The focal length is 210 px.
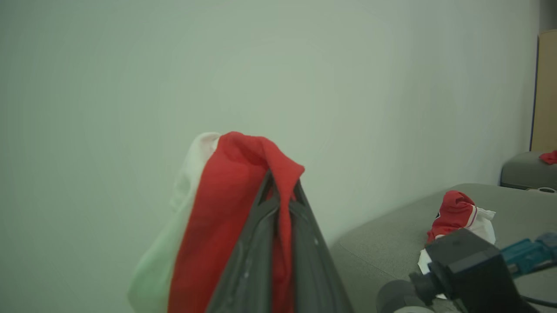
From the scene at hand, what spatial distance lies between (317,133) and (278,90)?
0.17 m

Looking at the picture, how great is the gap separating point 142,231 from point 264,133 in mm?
353

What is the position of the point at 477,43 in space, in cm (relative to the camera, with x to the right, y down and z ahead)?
(104.3, -64.9, 104.6)

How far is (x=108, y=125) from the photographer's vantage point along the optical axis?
37.7 cm

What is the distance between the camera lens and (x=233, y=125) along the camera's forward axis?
501 mm

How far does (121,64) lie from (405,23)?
90.6 centimetres

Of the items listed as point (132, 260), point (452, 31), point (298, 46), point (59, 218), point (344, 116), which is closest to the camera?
point (59, 218)

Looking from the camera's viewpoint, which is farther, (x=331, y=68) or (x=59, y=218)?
(x=331, y=68)

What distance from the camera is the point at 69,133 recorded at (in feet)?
1.15

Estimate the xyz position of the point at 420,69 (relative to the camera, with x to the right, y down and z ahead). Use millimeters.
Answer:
(576, -395, 843)

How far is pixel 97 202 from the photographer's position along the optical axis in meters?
0.38

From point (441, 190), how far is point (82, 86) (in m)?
1.50

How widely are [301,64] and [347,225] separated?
56.3cm

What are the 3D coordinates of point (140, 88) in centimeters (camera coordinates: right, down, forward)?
(-27.0, -14.9, 39.5)

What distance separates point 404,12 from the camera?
733 millimetres

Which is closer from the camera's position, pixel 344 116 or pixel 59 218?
pixel 59 218

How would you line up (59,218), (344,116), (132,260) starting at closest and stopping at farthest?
(59,218) < (132,260) < (344,116)

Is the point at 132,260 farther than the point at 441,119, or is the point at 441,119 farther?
the point at 441,119

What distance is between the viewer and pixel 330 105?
2.102 ft

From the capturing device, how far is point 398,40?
74.4cm

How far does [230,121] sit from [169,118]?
0.430 ft

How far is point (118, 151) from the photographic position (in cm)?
39.2

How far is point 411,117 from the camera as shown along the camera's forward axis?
2.832 ft
